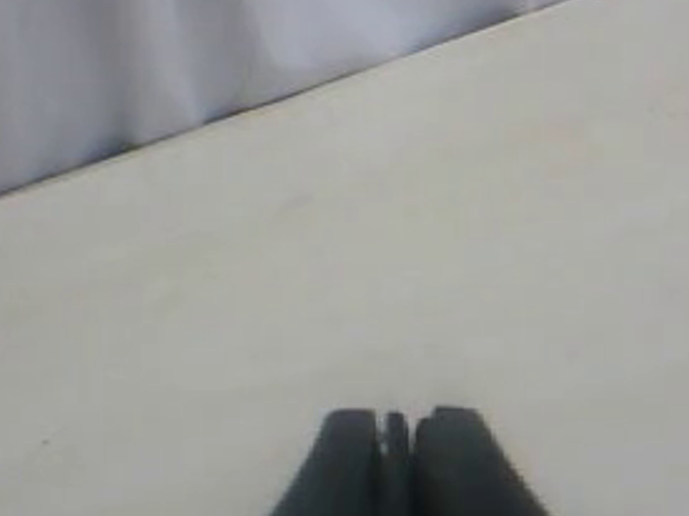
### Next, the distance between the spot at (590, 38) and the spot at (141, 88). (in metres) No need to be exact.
0.25m

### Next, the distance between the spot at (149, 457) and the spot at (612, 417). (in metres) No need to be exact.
0.17m

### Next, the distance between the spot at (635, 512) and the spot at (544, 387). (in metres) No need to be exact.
0.07m

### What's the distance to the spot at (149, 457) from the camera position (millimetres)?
472mm

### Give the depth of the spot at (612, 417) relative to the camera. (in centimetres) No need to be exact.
42cm

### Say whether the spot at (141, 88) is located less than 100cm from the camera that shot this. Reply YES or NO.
YES

